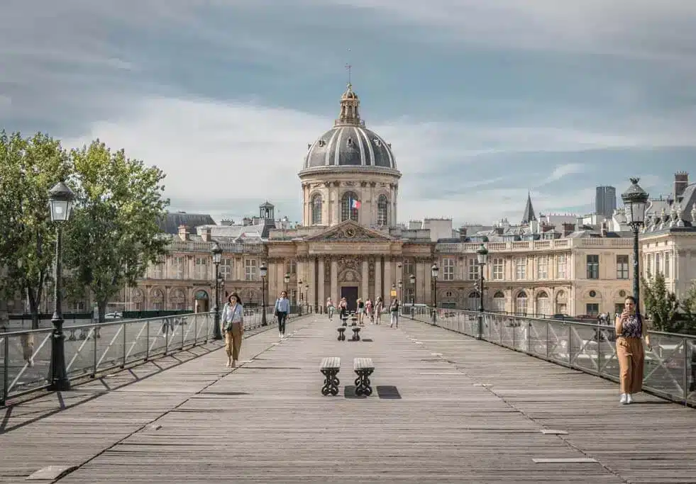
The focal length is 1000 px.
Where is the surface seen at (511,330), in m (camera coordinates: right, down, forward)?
(5.22, 2.84, 31.98)

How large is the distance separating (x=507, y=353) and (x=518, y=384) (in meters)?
9.90

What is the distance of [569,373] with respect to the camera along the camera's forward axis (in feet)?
74.4

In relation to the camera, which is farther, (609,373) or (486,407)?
(609,373)

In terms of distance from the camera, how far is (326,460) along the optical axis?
11.7m

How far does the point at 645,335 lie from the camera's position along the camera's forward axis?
1714cm

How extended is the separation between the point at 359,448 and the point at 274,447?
107 centimetres

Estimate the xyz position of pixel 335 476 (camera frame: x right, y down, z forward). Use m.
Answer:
(-0.13, 2.53, 10.77)

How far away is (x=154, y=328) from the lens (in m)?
26.5

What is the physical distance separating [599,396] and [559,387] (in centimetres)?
158

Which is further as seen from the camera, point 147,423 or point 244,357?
point 244,357

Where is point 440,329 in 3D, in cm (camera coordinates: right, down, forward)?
(478, 453, 5144)

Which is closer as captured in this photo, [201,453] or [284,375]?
[201,453]

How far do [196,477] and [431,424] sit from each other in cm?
485

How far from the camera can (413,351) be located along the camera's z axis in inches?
1251

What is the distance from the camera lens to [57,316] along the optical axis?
19156mm

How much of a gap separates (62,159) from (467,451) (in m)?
49.7

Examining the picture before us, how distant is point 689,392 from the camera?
1609 centimetres

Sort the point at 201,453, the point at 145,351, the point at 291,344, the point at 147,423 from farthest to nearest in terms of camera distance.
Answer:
the point at 291,344
the point at 145,351
the point at 147,423
the point at 201,453

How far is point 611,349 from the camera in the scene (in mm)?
20344

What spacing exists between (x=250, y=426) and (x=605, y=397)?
274 inches

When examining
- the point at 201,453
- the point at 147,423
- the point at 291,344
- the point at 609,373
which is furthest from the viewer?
the point at 291,344

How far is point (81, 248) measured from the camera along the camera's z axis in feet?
195
